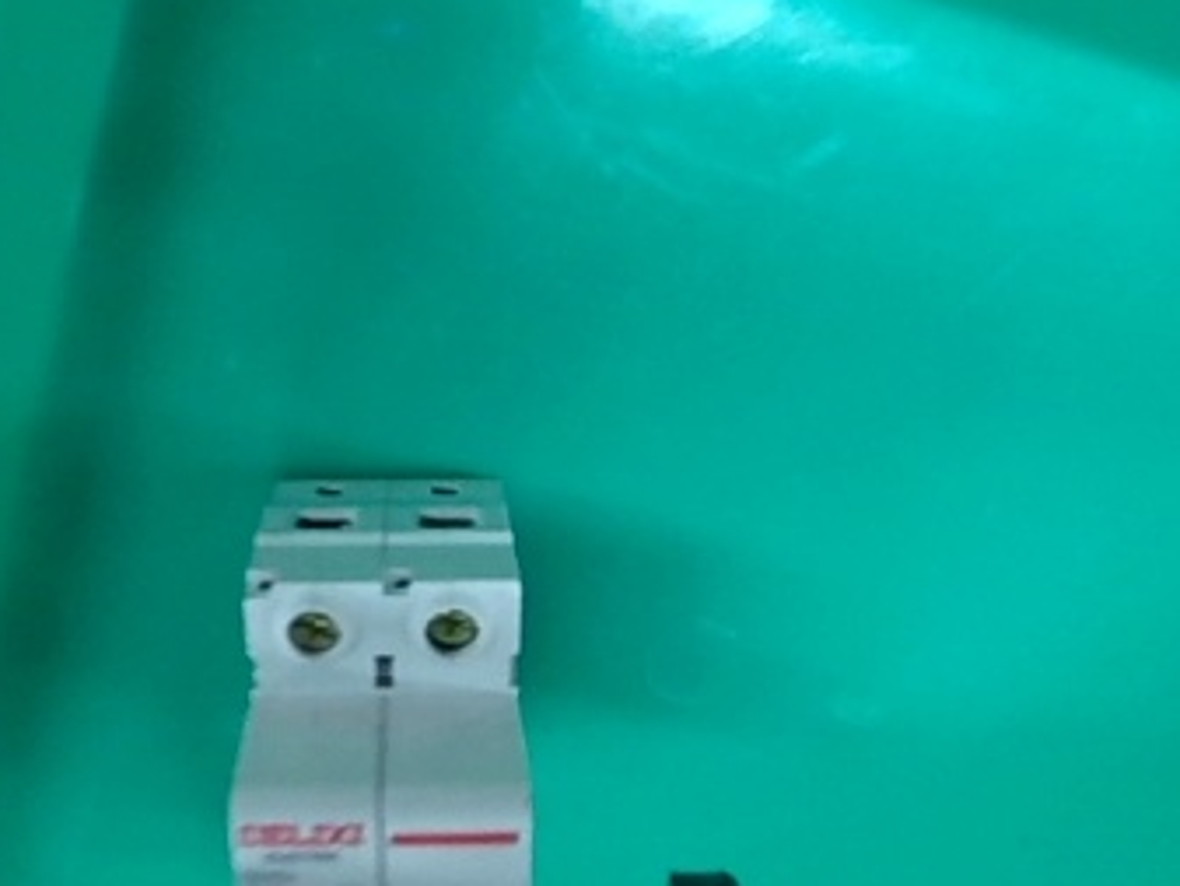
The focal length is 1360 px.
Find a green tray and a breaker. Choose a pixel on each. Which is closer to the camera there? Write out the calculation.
Green tray: at (1027, 457), depth ≈ 21.1 cm
Breaker: at (383, 803), depth ≈ 16.1 cm
Compare the depths: 16.1 < 21.1
Closer: breaker
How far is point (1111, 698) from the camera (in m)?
0.224
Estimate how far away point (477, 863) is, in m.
0.160
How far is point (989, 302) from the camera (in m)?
0.204
